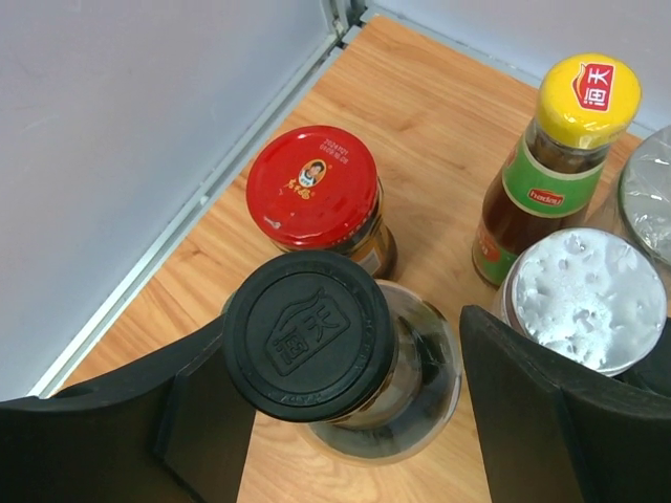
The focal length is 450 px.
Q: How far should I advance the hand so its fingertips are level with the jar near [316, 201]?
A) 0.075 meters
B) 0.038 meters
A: A
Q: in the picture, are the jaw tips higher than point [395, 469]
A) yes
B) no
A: A
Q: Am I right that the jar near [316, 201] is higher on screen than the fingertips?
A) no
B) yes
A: B
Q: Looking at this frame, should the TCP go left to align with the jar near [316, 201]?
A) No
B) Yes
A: B
